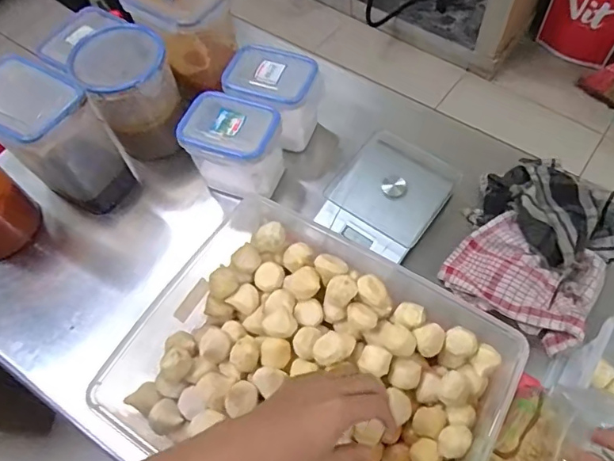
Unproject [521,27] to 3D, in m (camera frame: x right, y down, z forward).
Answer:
(0.838, -0.792, 1.800)

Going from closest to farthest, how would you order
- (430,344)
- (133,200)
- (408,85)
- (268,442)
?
(268,442), (430,344), (133,200), (408,85)

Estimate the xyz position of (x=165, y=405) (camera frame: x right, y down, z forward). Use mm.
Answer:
(-150, 188, 522)

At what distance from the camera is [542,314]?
0.56 meters

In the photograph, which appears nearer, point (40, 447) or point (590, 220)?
point (590, 220)

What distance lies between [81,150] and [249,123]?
0.26 m

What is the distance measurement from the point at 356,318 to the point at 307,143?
0.34 m

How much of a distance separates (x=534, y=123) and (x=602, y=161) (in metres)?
0.28

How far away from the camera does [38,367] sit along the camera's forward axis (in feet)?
2.16

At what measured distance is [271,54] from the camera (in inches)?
27.45

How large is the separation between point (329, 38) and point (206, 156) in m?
1.69

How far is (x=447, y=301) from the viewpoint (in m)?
0.52

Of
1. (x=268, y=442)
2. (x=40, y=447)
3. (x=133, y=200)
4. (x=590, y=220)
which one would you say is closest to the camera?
(x=268, y=442)

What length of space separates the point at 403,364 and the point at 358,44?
1.82 meters

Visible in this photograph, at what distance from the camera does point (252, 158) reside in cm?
62.4

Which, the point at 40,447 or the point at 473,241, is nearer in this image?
the point at 473,241

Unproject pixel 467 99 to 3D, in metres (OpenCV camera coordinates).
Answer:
(0.630, -0.515, 1.827)

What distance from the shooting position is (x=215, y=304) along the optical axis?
0.58 metres

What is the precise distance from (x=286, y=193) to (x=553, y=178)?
39.9 centimetres

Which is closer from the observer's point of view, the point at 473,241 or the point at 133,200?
the point at 473,241

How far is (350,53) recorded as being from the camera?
2.08 m

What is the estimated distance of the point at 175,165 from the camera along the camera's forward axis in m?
0.79

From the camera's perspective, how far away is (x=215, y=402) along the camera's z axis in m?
0.50
